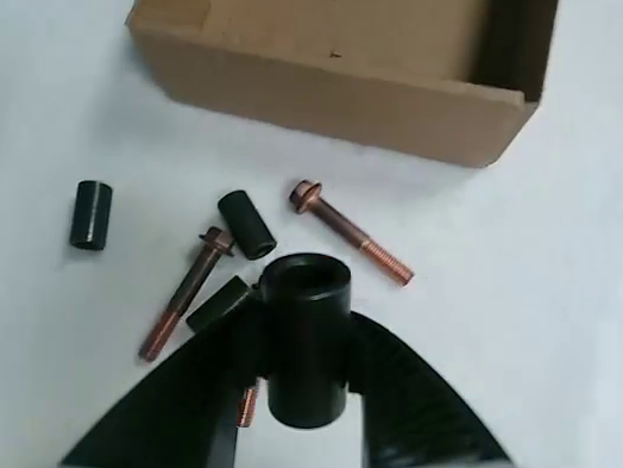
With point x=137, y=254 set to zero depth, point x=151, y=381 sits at -18.0 cm.
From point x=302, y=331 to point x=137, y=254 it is 18.7 cm.
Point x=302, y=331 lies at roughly 12.2 cm from the camera.
